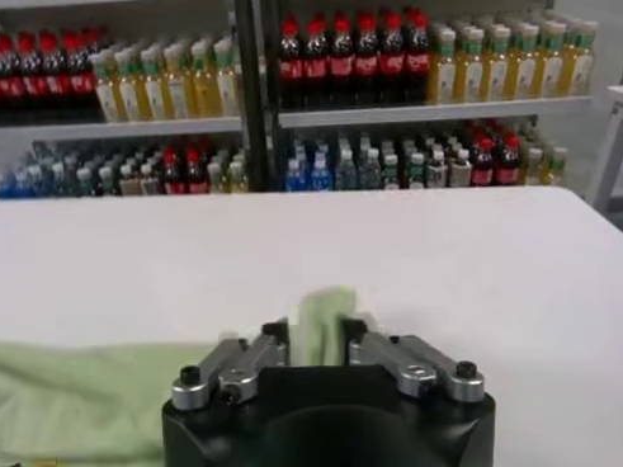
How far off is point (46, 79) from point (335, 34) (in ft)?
2.794

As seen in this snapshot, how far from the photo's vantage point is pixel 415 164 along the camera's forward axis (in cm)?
128.5

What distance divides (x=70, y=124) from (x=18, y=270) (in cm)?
97.8

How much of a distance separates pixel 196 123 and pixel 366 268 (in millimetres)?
970

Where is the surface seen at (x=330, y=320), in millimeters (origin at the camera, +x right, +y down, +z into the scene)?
(15, 71, 342)

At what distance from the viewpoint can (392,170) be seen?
129.4 centimetres

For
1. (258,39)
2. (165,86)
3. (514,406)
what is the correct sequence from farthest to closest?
(165,86) → (258,39) → (514,406)

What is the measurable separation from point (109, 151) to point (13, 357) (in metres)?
1.342

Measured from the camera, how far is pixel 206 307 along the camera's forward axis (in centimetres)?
37.7

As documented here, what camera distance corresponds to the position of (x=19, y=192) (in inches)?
53.62

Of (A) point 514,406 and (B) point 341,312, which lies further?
(B) point 341,312

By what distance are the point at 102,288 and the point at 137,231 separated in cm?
11.1

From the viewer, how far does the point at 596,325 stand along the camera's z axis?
338 mm

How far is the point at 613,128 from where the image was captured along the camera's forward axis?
1045 millimetres

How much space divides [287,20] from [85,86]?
2.040 ft

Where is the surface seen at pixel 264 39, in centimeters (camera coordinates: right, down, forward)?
(-12.1, -49.7, 108.3)

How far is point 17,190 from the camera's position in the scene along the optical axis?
136.0 cm

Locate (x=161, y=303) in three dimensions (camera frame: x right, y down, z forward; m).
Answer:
(-0.138, 0.065, 0.383)

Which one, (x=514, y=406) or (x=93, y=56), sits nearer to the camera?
(x=514, y=406)

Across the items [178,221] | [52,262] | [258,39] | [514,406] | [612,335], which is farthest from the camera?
[258,39]

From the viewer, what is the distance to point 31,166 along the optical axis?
1.340 metres

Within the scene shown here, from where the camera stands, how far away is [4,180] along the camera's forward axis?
1366mm

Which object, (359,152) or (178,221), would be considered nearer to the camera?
(178,221)
